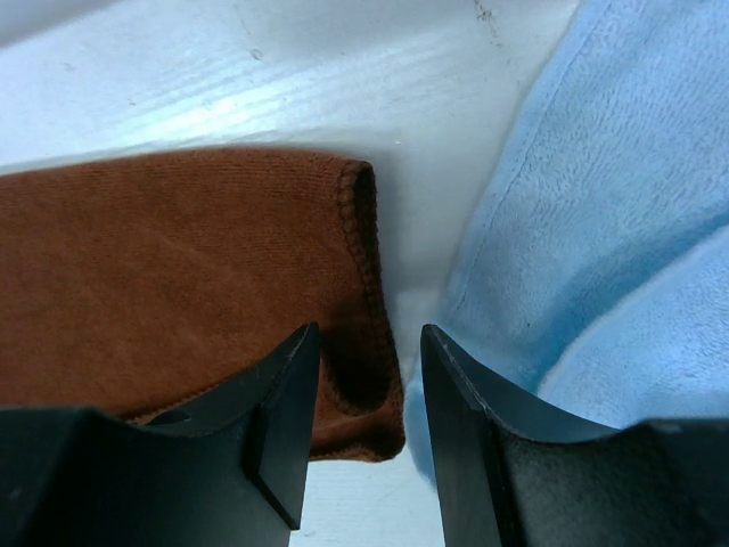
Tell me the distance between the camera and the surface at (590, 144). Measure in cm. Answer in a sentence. It's roughly 12.1 cm from the lens.
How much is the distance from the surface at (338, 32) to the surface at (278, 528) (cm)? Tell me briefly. About 12.5 cm apart.
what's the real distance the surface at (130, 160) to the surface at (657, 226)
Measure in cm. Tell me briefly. Around 16.9 cm.
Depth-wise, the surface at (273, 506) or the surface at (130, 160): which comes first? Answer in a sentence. It's the surface at (273, 506).
